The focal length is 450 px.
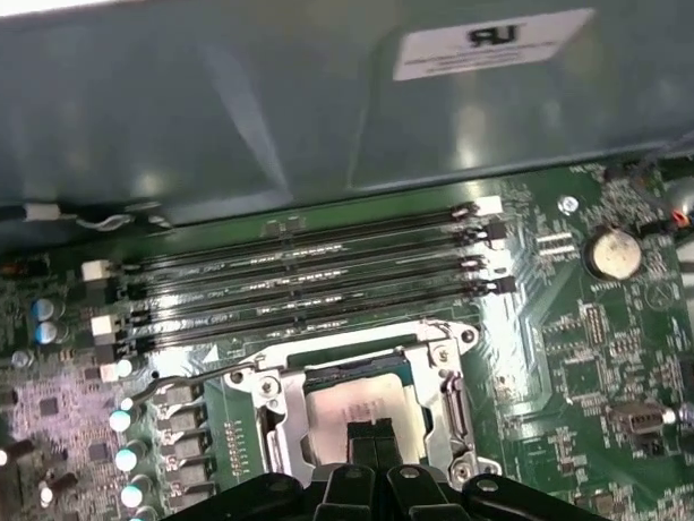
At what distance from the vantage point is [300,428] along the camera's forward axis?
0.169 metres

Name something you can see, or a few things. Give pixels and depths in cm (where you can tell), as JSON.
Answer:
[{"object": "thin wire lever", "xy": [216, 373]}, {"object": "cpu cover", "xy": [281, 410], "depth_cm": 17.6}]

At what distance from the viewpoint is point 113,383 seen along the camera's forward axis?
0.176 meters

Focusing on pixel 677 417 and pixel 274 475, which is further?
pixel 677 417

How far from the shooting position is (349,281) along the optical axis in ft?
0.592

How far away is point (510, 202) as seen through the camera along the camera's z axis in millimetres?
187

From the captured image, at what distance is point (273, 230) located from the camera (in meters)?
0.181

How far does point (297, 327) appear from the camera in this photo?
0.588 ft

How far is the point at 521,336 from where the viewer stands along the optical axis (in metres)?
0.185

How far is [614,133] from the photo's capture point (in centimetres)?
15.4

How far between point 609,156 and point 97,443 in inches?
9.38

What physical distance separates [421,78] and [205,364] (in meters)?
0.139

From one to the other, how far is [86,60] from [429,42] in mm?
52

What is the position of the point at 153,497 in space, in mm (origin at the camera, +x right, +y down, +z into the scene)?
(-76, 93, 174)

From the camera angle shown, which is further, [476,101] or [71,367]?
[71,367]

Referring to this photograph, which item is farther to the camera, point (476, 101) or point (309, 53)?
point (476, 101)

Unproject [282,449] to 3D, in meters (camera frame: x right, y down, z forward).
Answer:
(-0.024, 0.071, 0.168)

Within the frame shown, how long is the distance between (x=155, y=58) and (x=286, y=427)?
13.8 cm
